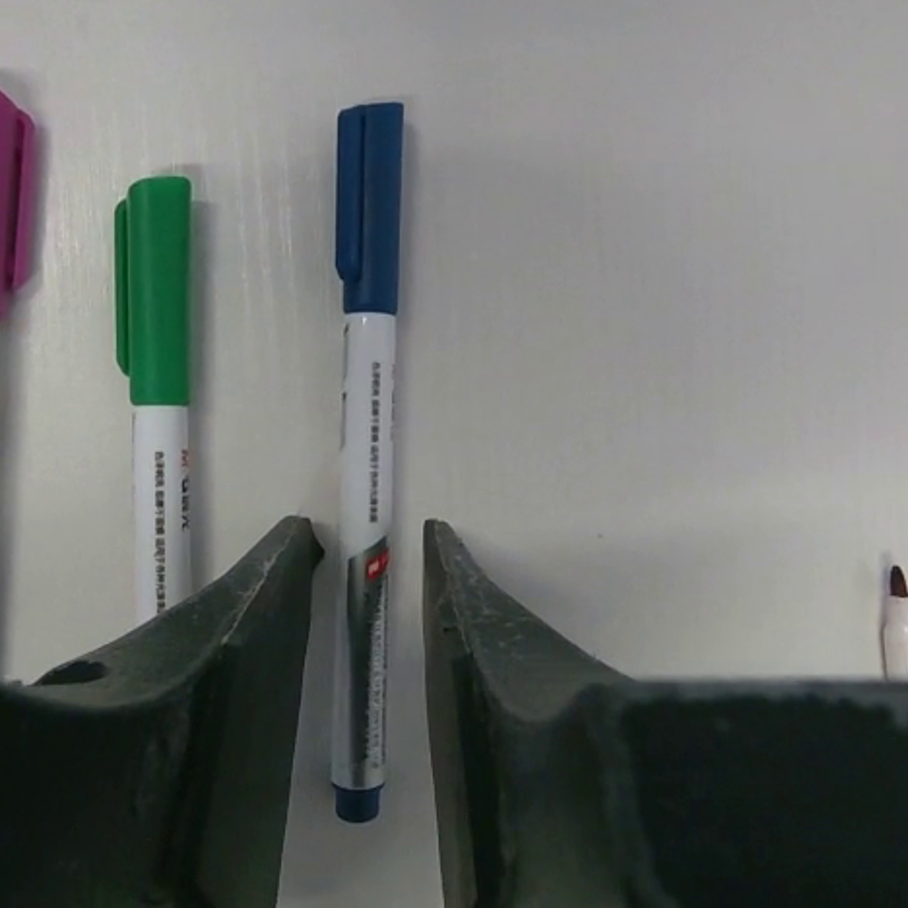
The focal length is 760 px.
Pick the item nearer the photo's right edge: the blue cap seen at (371, 130) or the green-capped pen seen at (152, 218)?
A: the blue cap B: the green-capped pen
A
In the horizontal range covered by the green-capped pen seen at (152, 218) and the blue cap seen at (371, 130), is the green-capped pen seen at (152, 218) at the right or left end?
A: right B: left
B
